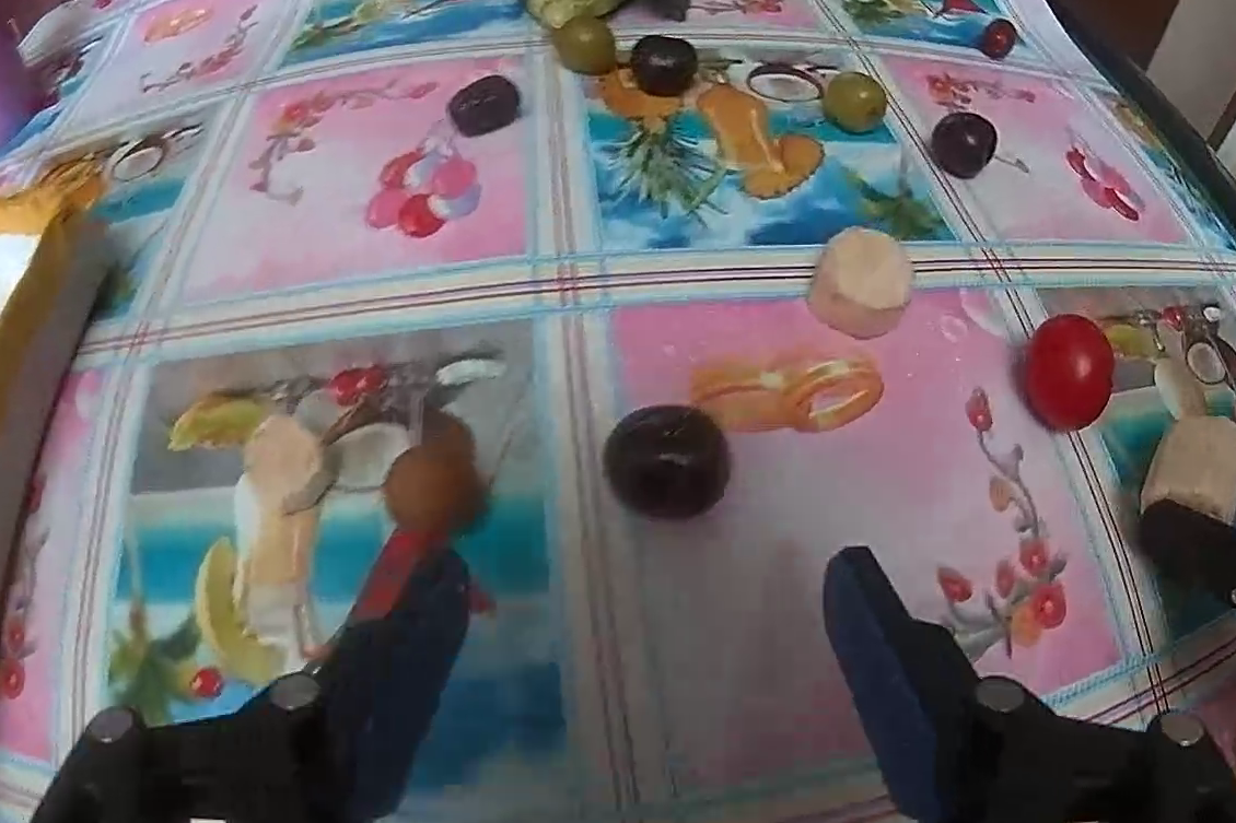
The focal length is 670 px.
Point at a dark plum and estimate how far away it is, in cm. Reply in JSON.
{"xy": [665, 462], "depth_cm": 14.3}
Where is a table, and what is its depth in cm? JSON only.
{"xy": [490, 309], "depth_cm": 18.7}
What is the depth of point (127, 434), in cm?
15.8
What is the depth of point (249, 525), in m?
0.15
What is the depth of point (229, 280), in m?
0.19
